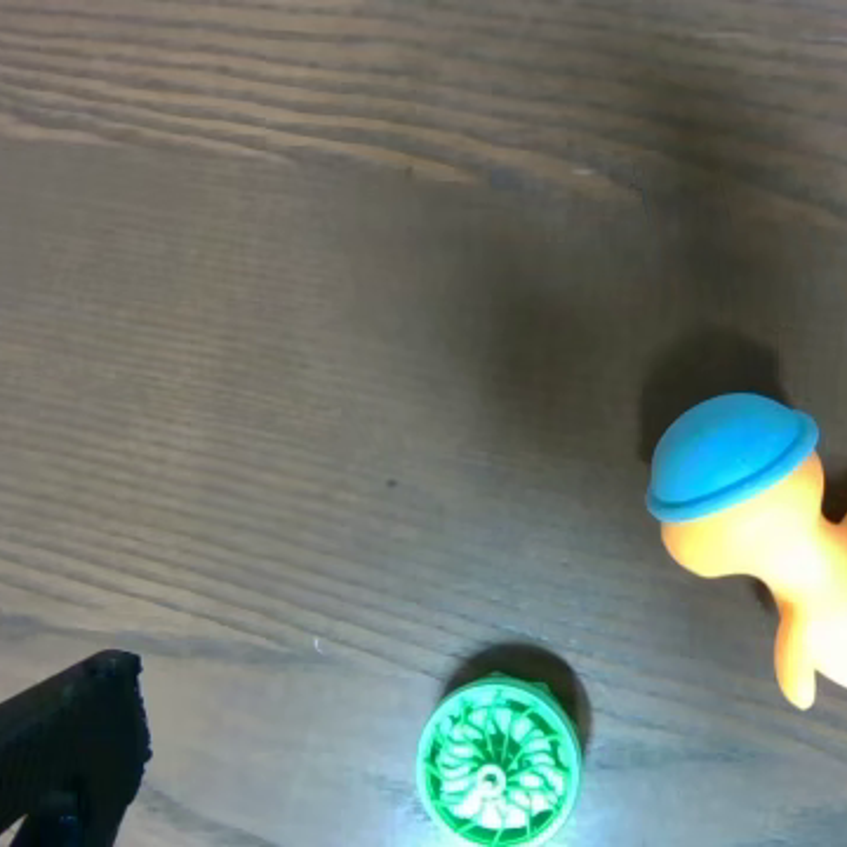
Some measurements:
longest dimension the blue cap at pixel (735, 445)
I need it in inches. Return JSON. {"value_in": 1.9}
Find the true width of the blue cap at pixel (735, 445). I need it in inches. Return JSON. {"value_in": 1.2}
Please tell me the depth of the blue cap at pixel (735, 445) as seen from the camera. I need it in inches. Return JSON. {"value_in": 8.4}
